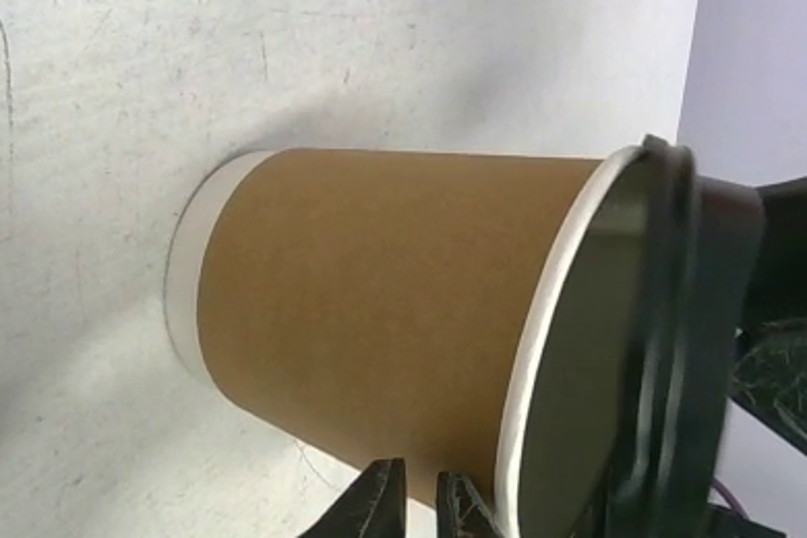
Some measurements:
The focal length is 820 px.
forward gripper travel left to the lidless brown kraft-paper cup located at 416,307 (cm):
2.3
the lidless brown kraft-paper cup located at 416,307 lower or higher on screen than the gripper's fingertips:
higher
